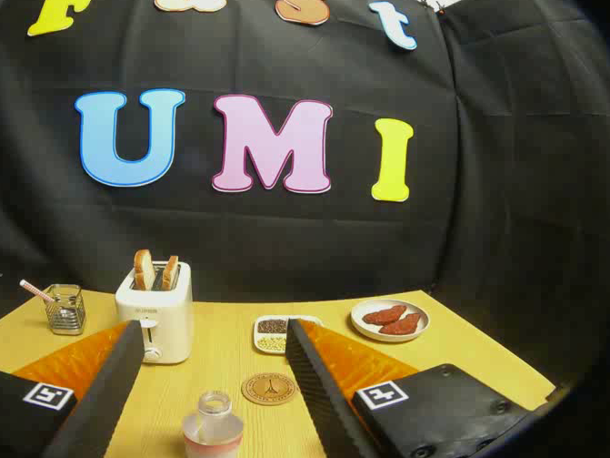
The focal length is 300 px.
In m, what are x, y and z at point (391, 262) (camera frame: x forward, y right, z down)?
(1.059, 0.321, 0.142)

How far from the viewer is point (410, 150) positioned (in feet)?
3.27

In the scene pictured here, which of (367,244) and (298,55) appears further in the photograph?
(367,244)

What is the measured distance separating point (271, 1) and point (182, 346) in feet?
3.71

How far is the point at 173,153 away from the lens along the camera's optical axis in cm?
70.2

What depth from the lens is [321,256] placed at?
93.3cm

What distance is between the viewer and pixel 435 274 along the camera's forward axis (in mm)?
1182

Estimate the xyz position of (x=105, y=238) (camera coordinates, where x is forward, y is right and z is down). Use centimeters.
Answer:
(67.4, -53.3, 4.0)

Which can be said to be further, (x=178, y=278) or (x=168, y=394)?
(x=178, y=278)

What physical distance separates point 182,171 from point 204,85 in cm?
28.9

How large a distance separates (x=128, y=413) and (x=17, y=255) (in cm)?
68.3

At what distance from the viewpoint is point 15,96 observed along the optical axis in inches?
18.14

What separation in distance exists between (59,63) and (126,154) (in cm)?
41.6

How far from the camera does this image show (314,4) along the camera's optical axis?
2.495 feet

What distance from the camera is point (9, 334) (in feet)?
1.17

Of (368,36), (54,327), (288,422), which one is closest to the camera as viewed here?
(288,422)

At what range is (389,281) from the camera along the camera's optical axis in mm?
1077

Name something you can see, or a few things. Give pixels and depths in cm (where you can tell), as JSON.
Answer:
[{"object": "round brown coaster", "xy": [269, 389], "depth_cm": 43.7}, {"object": "small clear plastic bottle", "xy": [212, 431]}, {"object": "clear glass cup", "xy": [65, 309]}, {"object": "white toaster", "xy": [155, 313], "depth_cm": 41.1}, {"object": "yellow wooden counter", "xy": [232, 345], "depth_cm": 56.7}]
